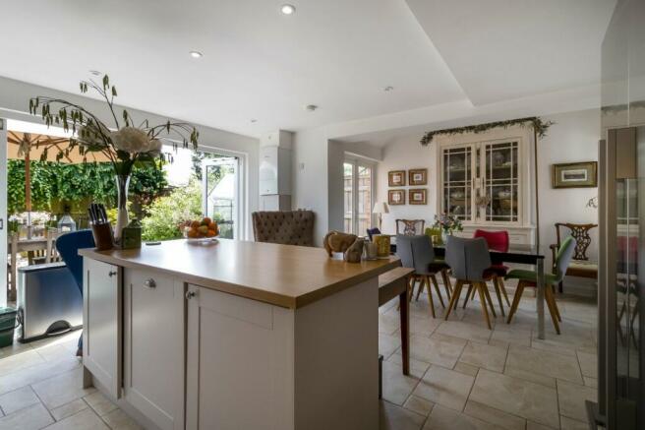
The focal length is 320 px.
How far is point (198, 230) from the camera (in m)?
2.51
